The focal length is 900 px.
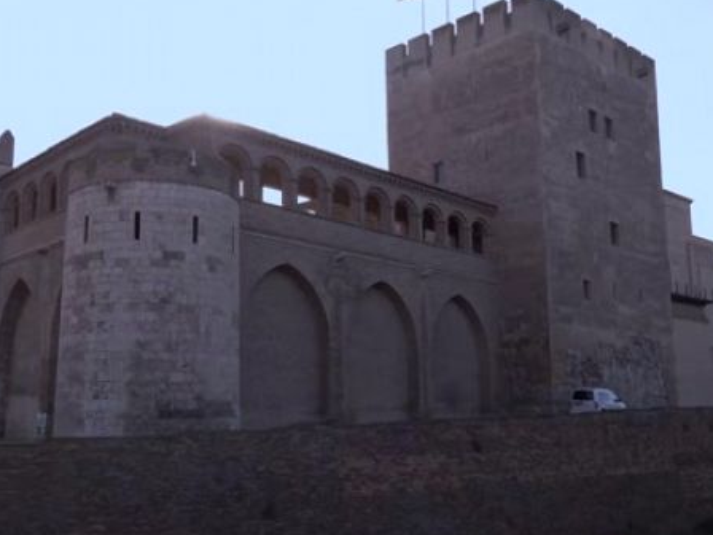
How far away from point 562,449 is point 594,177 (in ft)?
49.7

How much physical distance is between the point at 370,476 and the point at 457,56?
20995mm

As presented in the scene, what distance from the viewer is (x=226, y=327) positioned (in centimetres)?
1861

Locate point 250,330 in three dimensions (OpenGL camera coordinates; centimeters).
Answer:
(-262, -155, -2197)

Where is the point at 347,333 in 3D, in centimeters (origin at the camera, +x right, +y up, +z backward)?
(-24, -178, -2419)

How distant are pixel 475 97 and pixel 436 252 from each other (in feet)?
22.7

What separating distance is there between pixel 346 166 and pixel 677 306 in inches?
820

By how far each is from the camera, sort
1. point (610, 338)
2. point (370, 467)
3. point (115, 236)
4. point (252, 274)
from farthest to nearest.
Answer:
point (610, 338) → point (252, 274) → point (115, 236) → point (370, 467)

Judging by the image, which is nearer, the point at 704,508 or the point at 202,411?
the point at 202,411

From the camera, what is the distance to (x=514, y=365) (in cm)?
2936

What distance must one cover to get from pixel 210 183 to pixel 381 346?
29.3 feet

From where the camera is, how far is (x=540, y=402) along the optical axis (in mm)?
28486

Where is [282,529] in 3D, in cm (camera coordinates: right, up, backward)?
(-112, -398, -1350)

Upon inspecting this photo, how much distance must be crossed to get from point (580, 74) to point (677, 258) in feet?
49.1

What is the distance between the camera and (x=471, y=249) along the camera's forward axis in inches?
1171

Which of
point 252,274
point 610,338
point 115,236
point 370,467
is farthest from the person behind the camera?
point 610,338

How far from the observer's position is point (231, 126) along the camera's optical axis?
73.6 feet

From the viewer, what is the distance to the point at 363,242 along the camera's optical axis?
2542 centimetres

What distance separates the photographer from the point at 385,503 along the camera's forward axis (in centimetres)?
1521

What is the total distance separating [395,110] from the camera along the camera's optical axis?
34555mm

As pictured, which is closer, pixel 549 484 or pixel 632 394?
pixel 549 484

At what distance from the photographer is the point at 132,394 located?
1703 cm

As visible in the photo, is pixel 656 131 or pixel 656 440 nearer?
pixel 656 440
